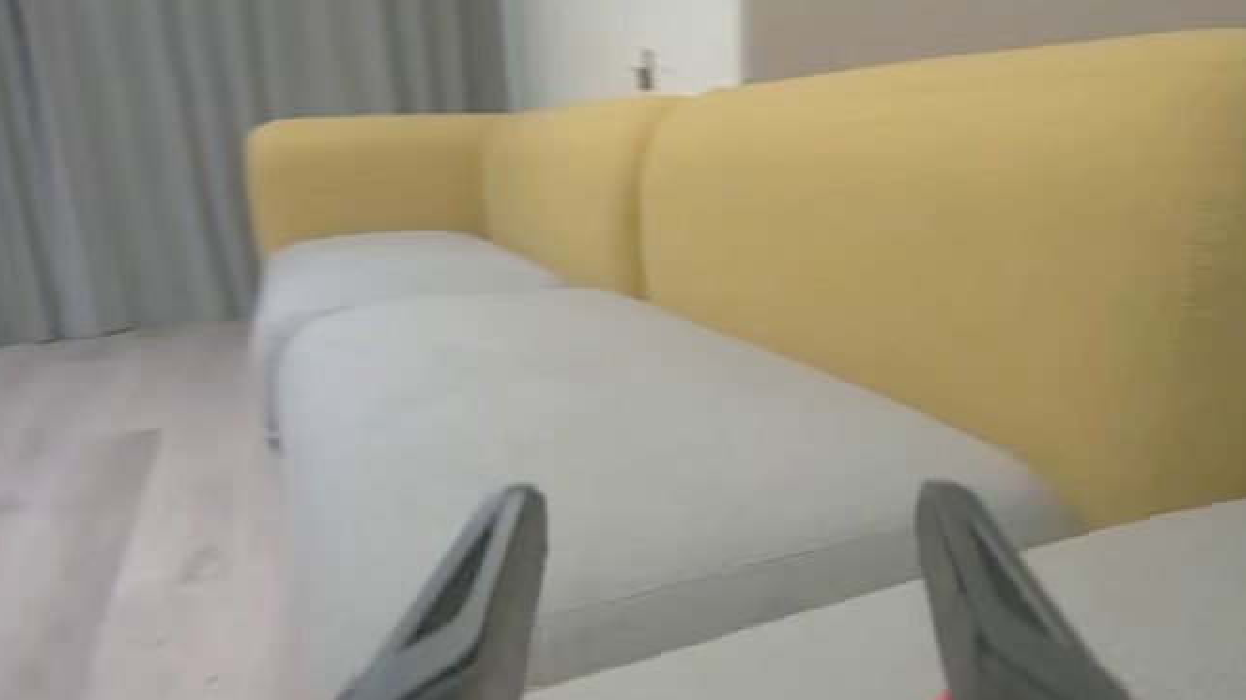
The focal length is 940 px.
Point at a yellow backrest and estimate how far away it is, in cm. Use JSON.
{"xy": [1074, 238], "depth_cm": 77.4}
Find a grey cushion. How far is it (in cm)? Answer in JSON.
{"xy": [727, 467], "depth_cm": 71.3}
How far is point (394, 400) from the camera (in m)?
0.92
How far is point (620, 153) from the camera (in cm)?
169.6
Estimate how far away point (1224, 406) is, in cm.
73.0
